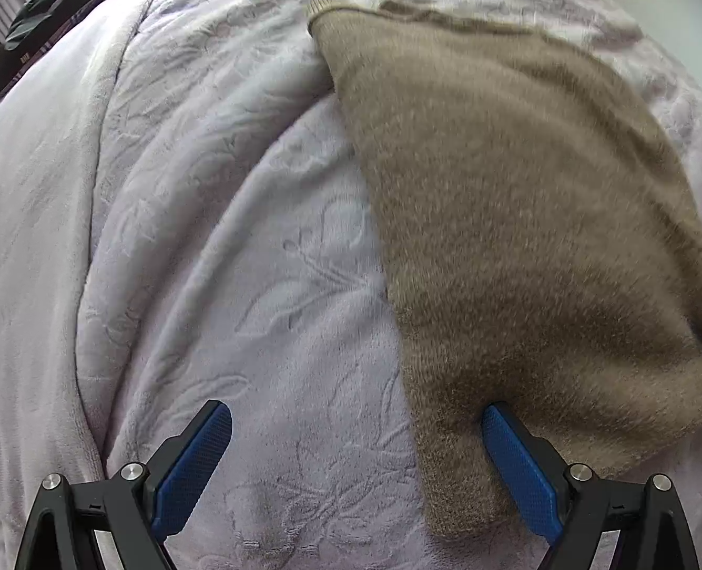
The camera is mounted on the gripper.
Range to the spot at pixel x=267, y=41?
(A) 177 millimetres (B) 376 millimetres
A
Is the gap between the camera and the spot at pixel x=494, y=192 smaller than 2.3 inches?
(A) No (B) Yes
A
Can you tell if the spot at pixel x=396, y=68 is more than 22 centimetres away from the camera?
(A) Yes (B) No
B
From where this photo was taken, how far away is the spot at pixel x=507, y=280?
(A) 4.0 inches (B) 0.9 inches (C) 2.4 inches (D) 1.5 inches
A
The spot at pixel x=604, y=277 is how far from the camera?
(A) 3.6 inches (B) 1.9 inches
A
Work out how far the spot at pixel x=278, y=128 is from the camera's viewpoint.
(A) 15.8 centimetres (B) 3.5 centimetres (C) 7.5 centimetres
A
